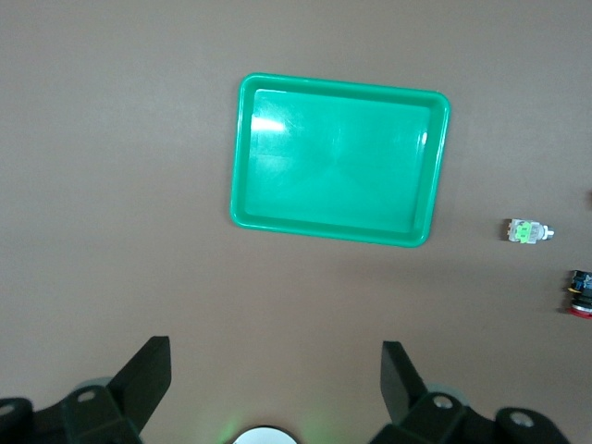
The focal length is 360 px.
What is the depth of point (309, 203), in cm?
62.4
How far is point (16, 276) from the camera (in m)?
0.671
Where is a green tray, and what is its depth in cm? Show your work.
Pixel: (338, 159)
Endpoints: (235, 149), (439, 171)
Apparent span = sqrt((439 - 235)^2 + (171 - 149)^2) = 205 px
Physical span: about 33.5 cm
Distance from the camera = focal length * physical span / apparent span = 360 * 33.5 / 205 = 58.8 cm
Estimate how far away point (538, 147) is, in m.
0.591
